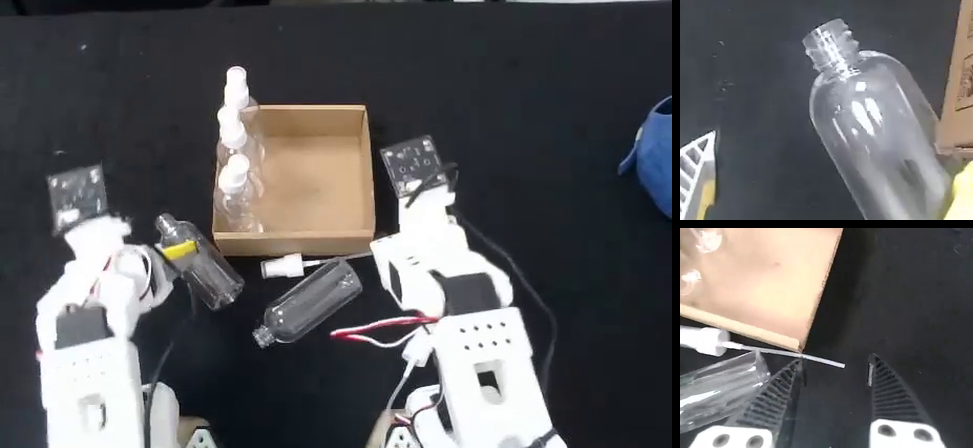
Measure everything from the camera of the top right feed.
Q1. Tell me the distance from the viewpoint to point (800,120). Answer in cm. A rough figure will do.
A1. 19 cm

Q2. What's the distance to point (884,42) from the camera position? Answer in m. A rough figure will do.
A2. 0.21 m

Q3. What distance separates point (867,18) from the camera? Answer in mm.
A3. 206 mm

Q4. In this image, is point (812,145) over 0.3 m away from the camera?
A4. no

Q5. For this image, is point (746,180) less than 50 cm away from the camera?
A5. yes

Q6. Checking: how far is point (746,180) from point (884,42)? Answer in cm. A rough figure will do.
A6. 9 cm

